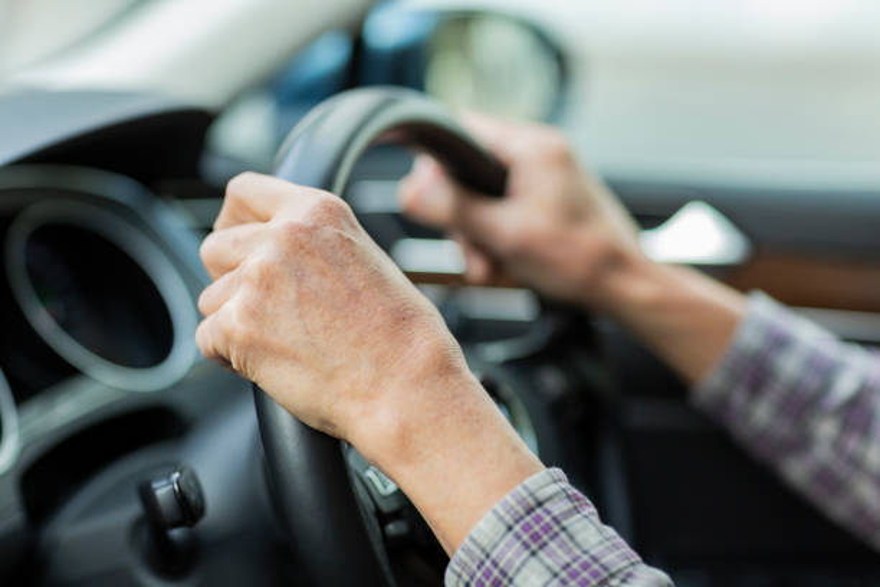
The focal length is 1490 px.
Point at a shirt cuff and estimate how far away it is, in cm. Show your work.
Position in the image: (752, 356)
Opposite edges: (705, 410), (791, 312)
Size in the image = √((791 − 705)² + (410 − 312)²) = 130 px
Real size ≈ 10.0 cm
Distance from the camera = focal length × real size / size in the image = 1490 × 10.0 / 130 = 114.6 cm
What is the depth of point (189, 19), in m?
1.220
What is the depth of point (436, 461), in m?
0.763
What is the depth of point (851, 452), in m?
1.122
